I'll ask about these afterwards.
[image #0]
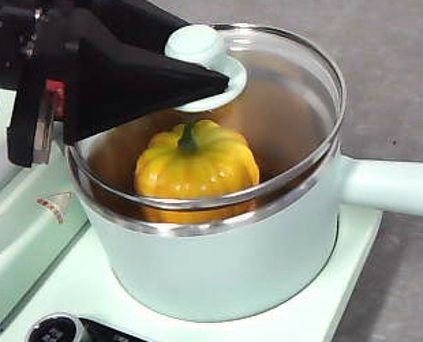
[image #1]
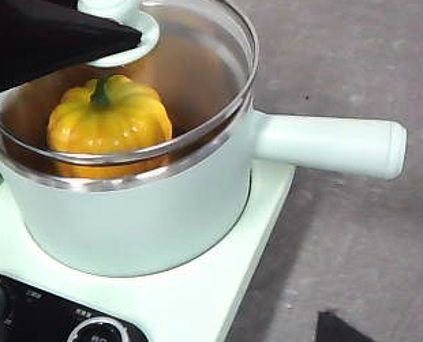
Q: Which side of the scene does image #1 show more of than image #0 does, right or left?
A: Right.
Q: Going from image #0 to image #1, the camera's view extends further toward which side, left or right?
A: Right.
